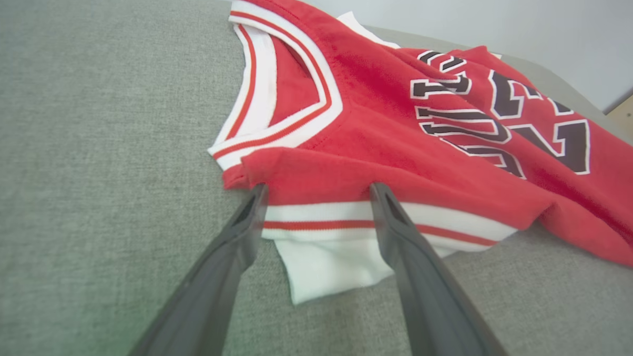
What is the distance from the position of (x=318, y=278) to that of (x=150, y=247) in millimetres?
71

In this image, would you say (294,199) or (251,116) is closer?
(294,199)

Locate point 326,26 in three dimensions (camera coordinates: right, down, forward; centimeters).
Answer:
(0.8, -11.3, 19.2)

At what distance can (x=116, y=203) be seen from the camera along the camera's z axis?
0.105 meters

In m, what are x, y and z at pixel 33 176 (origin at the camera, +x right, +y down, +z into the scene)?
(-0.119, -0.001, 0.101)

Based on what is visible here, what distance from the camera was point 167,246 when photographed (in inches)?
4.02

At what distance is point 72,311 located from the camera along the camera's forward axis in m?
0.082

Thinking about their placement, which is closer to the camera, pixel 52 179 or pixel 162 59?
pixel 52 179

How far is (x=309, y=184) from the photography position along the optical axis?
0.119m

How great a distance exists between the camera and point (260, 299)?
0.102 metres

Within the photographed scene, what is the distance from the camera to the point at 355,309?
4.41 inches

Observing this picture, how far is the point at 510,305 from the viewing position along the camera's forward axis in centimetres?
13.9

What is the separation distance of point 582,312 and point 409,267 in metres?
0.183

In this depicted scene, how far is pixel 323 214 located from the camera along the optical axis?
12.1cm

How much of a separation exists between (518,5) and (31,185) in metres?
0.782

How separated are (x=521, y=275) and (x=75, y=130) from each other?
0.259 m

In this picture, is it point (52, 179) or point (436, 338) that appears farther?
point (52, 179)

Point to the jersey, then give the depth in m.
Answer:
(400, 115), 0.185 m
